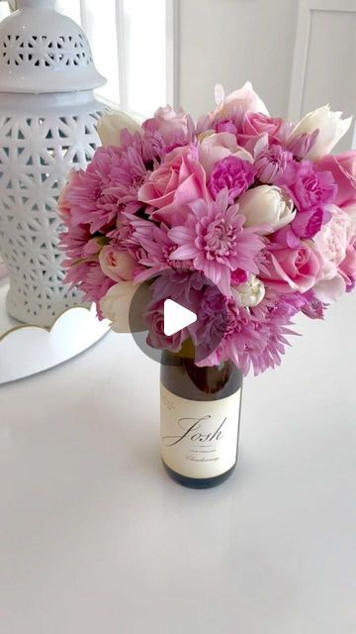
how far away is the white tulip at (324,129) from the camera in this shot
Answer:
Around 80.3 cm
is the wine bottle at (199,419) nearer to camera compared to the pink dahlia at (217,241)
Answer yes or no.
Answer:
No
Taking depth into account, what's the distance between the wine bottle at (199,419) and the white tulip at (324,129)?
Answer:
Around 31.5 cm
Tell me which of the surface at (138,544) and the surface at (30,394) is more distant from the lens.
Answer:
The surface at (30,394)
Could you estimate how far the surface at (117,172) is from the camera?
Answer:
Around 79.5 cm
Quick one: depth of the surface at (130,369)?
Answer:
Around 120.0 cm
